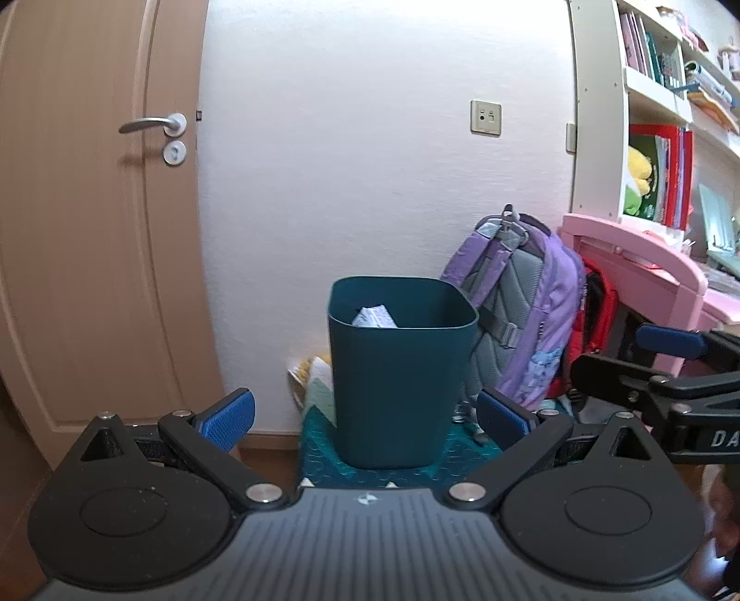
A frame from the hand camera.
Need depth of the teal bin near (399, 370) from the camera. 47.4 centimeters
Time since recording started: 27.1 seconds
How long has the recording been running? The recording has been running for 27.1 seconds.
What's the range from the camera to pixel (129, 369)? 75.1 centimeters
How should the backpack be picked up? Lift it by the loop at the top and keep the loose straps from snagging on anything nearby.
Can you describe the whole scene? A dark teal bin with something whitish inside stands in front of a pale wall, with a closed wooden door on the left. On the right are a purple and grey backpack, a red bag, pink furniture and white shelves holding books. Black gripper parts with blue pads show along the bottom and right edges.
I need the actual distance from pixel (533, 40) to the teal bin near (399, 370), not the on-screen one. 92.0 centimeters
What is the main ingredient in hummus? Chickpeas
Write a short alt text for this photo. A gripper's view of an open bin in front of a pale wall, with a door on one side and bags and shelves on the other.
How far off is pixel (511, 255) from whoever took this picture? 63.0 centimeters
